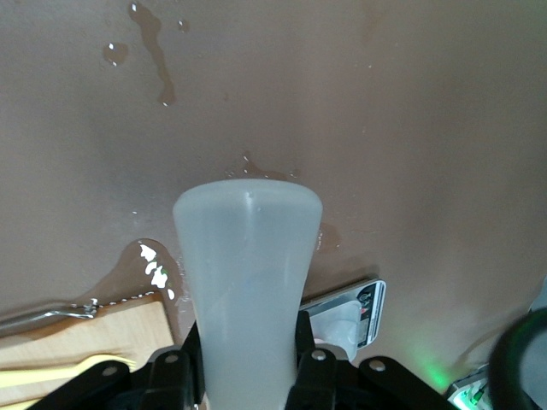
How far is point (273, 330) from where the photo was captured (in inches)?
4.93

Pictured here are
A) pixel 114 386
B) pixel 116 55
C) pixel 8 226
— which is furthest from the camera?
pixel 8 226

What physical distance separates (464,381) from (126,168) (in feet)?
3.244

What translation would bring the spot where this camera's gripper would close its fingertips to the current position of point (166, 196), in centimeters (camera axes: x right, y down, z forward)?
(-9.2, -6.9, 14.7)

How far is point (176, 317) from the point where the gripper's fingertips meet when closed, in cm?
25.6

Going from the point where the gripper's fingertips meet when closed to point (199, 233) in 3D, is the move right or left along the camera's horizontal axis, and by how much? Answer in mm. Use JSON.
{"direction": "left", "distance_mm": 19}

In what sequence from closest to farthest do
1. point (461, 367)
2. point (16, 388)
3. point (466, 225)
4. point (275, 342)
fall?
point (275, 342) < point (16, 388) < point (466, 225) < point (461, 367)

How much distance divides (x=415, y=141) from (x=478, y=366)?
786 millimetres

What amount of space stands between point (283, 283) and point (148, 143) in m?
0.206

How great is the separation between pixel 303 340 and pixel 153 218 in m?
0.231

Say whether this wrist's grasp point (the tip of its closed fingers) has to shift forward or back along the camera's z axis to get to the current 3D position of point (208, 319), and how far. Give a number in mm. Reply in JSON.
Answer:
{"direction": "back", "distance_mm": 36}

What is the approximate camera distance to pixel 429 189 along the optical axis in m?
0.453

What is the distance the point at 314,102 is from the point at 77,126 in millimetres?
208

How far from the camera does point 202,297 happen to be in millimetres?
130

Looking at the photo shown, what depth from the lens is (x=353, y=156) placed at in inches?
14.76

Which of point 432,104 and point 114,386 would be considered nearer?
point 114,386

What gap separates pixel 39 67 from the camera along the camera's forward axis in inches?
9.04

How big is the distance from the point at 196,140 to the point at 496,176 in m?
0.455

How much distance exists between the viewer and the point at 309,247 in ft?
0.470

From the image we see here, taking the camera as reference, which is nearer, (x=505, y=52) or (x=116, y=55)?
(x=116, y=55)

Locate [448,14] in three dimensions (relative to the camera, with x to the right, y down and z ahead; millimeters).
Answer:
(176, -197, 335)

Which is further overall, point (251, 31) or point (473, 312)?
point (473, 312)

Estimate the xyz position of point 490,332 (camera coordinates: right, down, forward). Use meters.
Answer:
(0.519, 0.306, 0.792)

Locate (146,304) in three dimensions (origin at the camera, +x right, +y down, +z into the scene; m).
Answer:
(-0.134, 0.102, 0.341)

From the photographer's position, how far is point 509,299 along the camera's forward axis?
74.0 centimetres

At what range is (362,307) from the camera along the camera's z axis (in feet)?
1.603

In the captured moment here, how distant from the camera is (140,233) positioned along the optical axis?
0.319 meters
